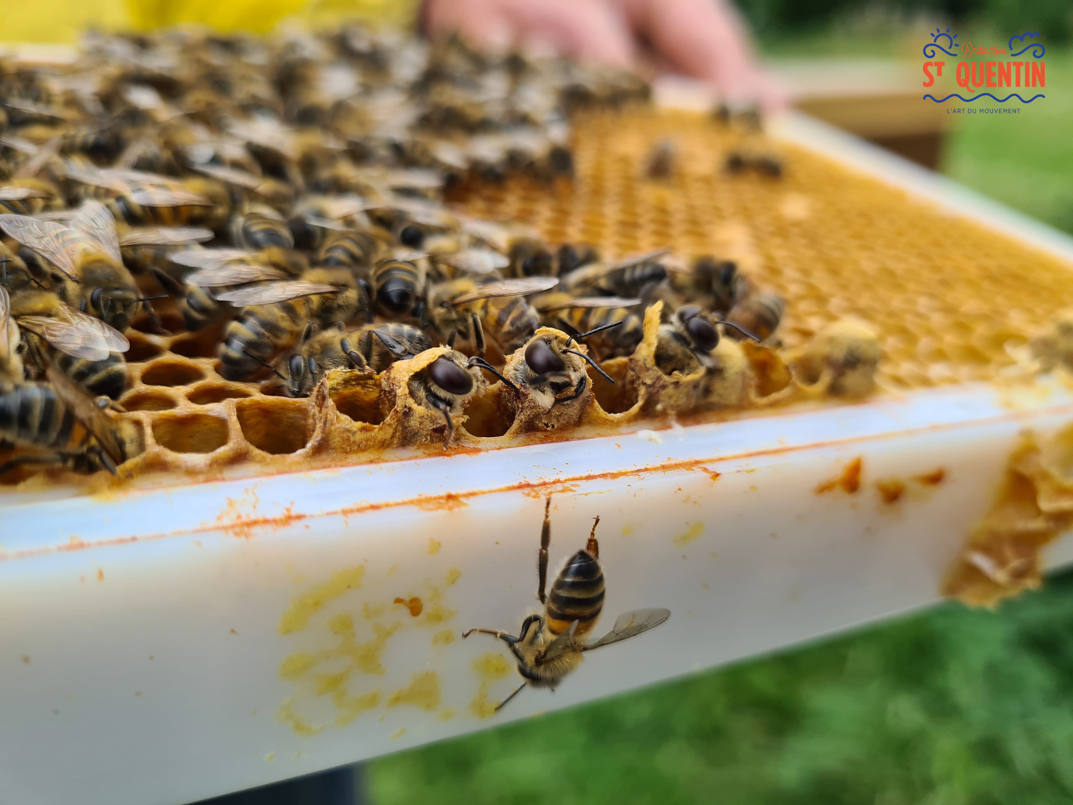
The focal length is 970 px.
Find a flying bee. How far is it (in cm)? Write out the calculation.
Pixel: (565, 616)
Endpoints: (497, 711), (598, 517)
Apparent span = √((598 - 497)² + (711 - 517)²) = 219 px
True span ≈ 1.7 cm
Distance from the camera = focal length · true span / apparent span = 970 · 1.7 / 219 = 7.5 cm
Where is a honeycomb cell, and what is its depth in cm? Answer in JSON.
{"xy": [190, 432], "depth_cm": 7.7}
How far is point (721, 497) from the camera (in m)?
0.078
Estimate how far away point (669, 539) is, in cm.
7.7
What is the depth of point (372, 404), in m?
0.078
